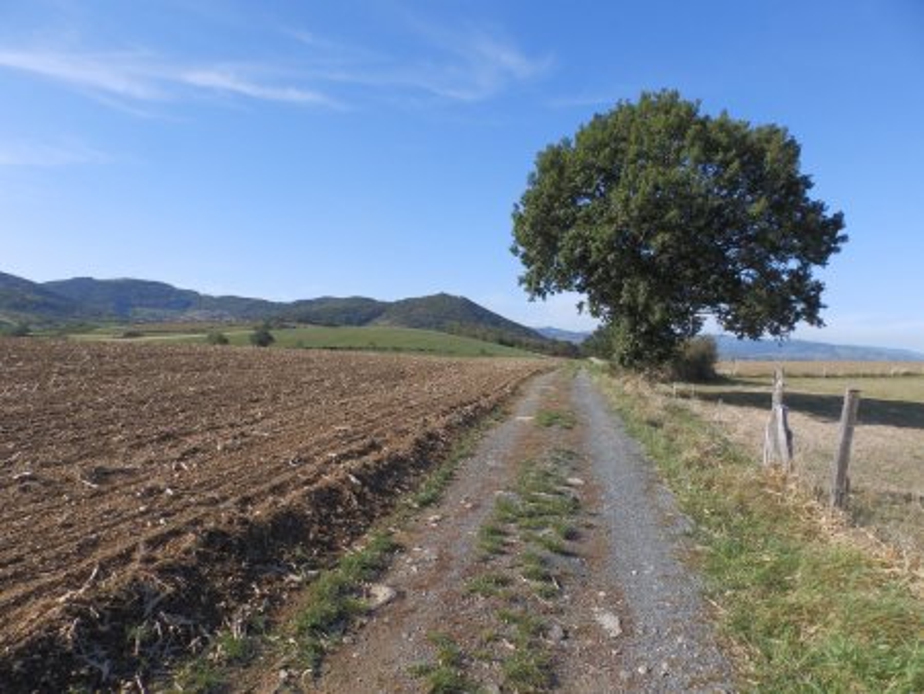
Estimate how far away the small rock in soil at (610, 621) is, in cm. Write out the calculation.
Edge pixels: (596, 609), (621, 634)
True size ≈ 30.3 cm
Size in pixels = √((621 − 596)² + (634 − 609)²) = 35 px
Focal length ≈ 740 px
Distance = focal length × true size / size in pixels = 740 × 30.3 / 35 = 640.6 cm
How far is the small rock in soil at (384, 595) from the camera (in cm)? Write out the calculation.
Edge pixels: (368, 595), (397, 595)
True size ≈ 26.5 cm
Size in pixels = 397 − 368 = 29 px
Distance = focal length × true size / size in pixels = 740 × 26.5 / 29 = 676.2 cm
